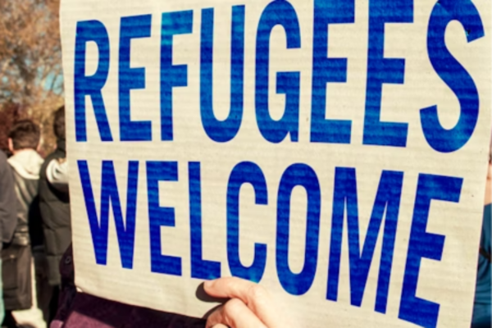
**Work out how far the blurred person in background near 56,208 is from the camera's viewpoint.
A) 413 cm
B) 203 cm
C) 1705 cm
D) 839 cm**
A)

